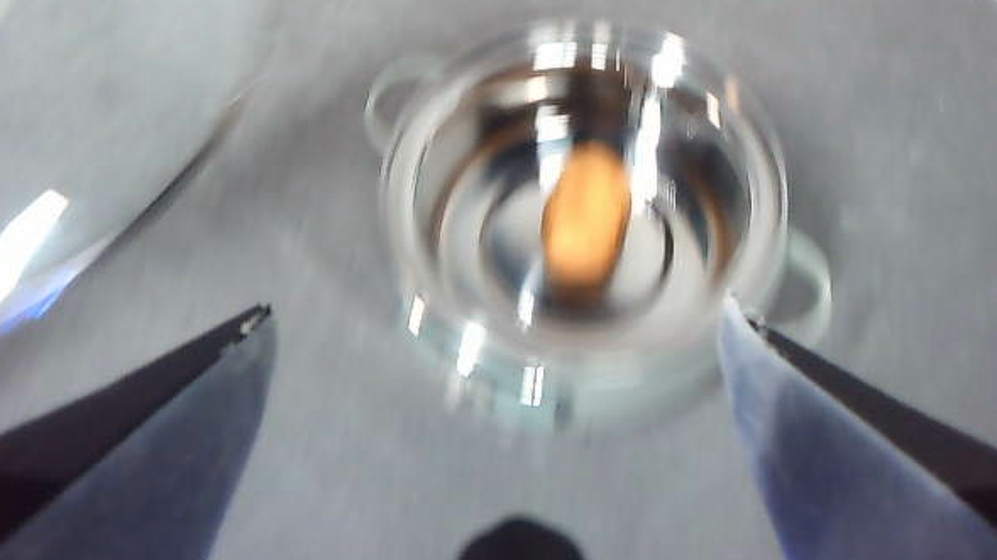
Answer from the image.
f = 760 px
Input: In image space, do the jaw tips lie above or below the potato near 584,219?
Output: below
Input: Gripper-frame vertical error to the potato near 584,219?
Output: down 12.7 cm
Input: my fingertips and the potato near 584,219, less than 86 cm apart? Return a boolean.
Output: true
